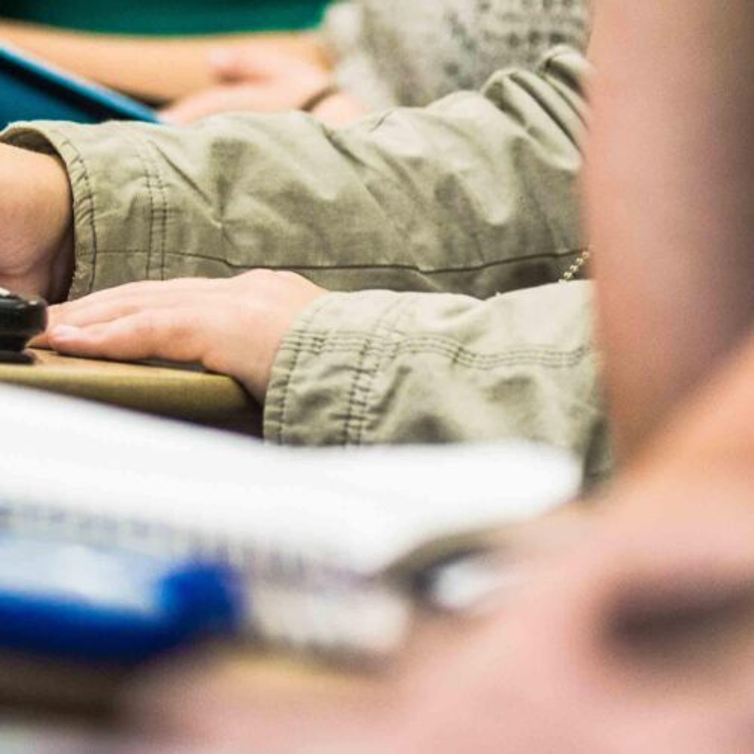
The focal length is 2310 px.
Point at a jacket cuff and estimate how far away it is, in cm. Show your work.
Pixel: (331, 368)
Endpoints: (287, 444), (377, 291)
Apparent size = √((377 - 287)² + (444 - 291)²) = 178 px
True size ≈ 9.5 cm
Distance from the camera = focal length · true size / apparent size = 2310 · 9.5 / 178 = 123.3 cm
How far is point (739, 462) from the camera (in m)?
0.700
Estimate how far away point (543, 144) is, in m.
1.553
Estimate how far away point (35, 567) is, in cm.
73.5
